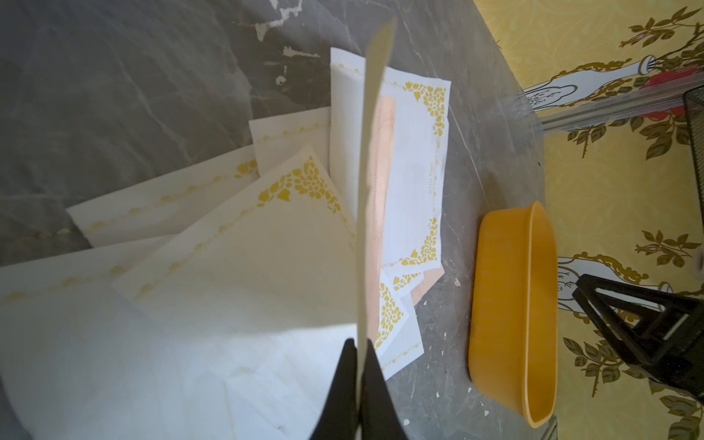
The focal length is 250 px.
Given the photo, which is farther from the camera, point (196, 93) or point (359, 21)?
point (359, 21)

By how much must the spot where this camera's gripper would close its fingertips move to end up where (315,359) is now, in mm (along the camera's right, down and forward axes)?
(-23, 31, 52)

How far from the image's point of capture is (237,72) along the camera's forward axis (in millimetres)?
134

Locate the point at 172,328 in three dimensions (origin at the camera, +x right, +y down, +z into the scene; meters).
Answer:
(-0.079, 0.047, 0.106)

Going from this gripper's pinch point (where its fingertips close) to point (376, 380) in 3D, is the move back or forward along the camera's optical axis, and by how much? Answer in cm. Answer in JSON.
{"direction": "back", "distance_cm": 2.4}

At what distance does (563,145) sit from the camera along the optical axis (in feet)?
2.271

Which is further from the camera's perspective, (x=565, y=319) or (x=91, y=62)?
(x=565, y=319)

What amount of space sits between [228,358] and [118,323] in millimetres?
47

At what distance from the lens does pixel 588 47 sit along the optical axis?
0.484 metres

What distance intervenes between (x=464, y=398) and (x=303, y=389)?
244mm

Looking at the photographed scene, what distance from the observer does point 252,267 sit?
0.126m

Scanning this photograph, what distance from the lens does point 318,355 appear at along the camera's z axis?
5.83 inches

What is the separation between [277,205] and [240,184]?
0.071 feet

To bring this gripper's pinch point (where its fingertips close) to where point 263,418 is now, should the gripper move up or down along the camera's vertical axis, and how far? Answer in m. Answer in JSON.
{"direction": "down", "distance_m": 0.051}

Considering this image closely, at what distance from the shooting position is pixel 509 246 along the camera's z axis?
29.4 centimetres

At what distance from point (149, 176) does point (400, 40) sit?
23.7cm

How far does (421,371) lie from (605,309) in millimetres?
177

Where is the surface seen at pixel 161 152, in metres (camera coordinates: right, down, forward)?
(-0.087, -0.026, 0.111)

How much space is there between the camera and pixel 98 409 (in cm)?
9.3

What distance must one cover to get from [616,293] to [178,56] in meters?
0.366

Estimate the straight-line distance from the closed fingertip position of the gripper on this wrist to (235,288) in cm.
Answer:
6.6

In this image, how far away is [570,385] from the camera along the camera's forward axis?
0.598 meters

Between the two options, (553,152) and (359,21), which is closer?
(359,21)

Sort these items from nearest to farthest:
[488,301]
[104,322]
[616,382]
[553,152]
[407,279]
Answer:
[104,322], [407,279], [488,301], [616,382], [553,152]

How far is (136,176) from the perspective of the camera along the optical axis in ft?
0.343

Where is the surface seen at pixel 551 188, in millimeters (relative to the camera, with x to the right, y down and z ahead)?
(559, -65, 696)

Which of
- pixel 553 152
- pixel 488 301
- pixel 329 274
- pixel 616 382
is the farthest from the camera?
pixel 553 152
